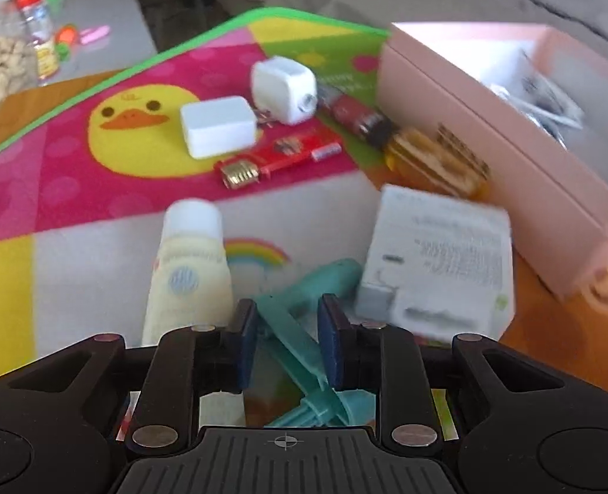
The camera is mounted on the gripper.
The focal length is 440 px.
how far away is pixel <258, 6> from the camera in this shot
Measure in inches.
49.3in
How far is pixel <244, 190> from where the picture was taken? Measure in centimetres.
24.6cm
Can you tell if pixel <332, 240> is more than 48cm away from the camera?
no
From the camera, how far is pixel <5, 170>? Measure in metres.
0.239m
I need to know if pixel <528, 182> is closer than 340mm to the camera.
yes
